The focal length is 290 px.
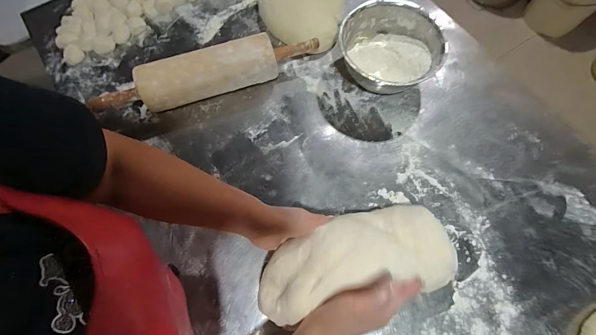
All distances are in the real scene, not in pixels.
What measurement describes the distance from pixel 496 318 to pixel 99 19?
2.812ft

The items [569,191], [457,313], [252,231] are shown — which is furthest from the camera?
[569,191]

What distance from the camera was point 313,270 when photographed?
341 millimetres

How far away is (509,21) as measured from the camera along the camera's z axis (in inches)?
53.94

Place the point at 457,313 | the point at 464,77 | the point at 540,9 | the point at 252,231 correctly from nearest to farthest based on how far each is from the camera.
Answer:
1. the point at 252,231
2. the point at 457,313
3. the point at 464,77
4. the point at 540,9

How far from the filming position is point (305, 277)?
340mm

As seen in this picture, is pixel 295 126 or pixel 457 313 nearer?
pixel 457 313

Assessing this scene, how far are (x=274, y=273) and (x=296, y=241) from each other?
4.9 cm

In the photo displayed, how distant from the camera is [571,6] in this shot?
1.167m

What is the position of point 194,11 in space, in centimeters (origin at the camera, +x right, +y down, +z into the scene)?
(-21.2, -32.1, 59.2)

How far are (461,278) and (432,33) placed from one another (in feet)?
1.378

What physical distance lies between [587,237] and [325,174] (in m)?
0.424

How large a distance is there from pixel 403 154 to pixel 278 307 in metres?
0.336

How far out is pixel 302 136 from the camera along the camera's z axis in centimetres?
52.8

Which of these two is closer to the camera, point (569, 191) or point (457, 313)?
point (457, 313)

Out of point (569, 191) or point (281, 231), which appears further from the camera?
point (569, 191)

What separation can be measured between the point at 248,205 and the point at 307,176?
0.174 m

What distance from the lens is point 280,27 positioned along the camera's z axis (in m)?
0.564

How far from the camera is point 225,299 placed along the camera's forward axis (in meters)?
0.431

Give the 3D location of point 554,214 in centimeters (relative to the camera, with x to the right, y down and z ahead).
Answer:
(41.8, 7.6, 47.0)

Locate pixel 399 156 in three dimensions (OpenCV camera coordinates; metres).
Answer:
(0.182, -0.021, 0.517)

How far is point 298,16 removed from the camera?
545 mm

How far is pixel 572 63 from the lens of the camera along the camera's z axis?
1.264 m
